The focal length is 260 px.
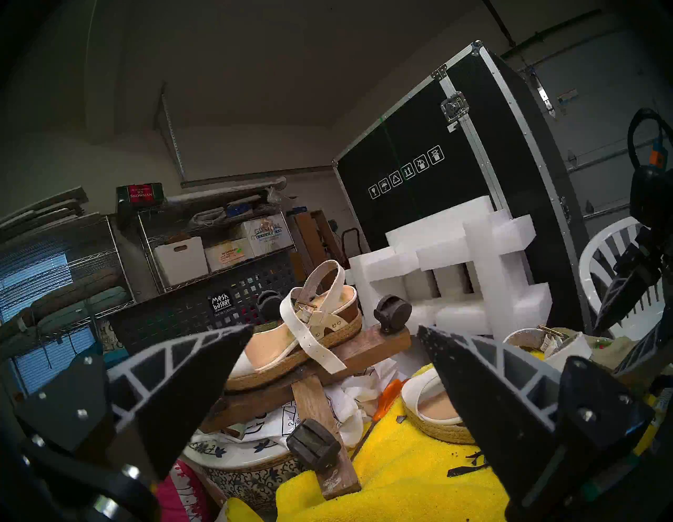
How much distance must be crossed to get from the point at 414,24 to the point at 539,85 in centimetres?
152.8

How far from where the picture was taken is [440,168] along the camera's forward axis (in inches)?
45.53

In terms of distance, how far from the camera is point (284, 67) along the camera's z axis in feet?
8.126

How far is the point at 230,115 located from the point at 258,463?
3.278 m

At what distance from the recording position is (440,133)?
110.2cm

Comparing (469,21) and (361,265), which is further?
(469,21)

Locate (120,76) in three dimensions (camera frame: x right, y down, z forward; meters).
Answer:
(-1.715, -1.457, 1.579)

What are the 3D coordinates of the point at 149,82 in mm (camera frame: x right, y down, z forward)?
(-1585, -1510, 1813)

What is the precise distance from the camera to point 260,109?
286.8 centimetres

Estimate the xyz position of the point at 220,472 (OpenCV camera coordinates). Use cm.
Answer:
(-15.8, 29.5, 30.2)

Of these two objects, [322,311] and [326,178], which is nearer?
[322,311]

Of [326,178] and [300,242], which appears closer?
[300,242]

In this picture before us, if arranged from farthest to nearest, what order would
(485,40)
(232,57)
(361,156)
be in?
(485,40)
(232,57)
(361,156)

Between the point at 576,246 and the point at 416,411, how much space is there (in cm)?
106.5

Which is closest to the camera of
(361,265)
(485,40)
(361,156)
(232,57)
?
(361,265)

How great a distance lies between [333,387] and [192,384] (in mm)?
320

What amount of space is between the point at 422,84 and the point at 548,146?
658 mm

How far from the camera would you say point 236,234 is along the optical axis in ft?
7.274

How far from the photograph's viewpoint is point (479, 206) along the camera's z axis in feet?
3.273

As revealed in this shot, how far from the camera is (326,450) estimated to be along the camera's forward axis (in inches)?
8.64

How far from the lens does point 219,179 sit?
245.6 cm

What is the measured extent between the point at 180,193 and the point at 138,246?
1.960ft

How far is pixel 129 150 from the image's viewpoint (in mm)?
2052
